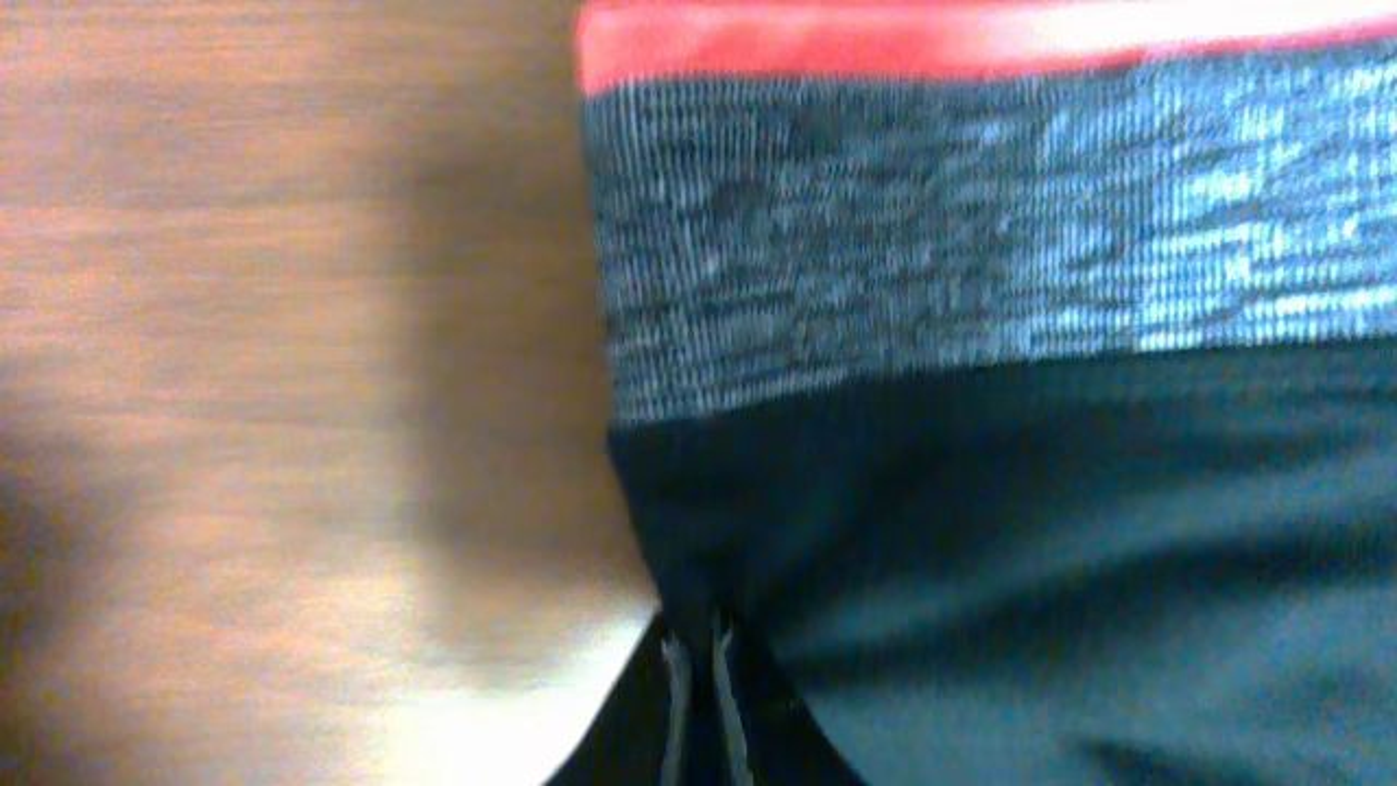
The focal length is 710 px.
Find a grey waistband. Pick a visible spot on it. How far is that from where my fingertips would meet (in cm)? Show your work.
Where the fingertips would meet: at (696, 644), depth: about 9.5 cm
Grey waistband: at (861, 228), depth: about 10.0 cm
Forward = object depth - fingertip depth = 10.0 - 9.5 = 0.5 cm
Right of the fingertips: about 2.3 cm
Down from the fingertips: about -5.7 cm
Straight-line distance = sqrt(forward^2 + right^2 + down^2) = sqrt(0.5^2 + 2.3^2 + (-5.7)^2) = 6.2 cm
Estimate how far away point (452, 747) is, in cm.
11.2
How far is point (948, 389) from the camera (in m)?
0.104
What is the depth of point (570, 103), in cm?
9.7
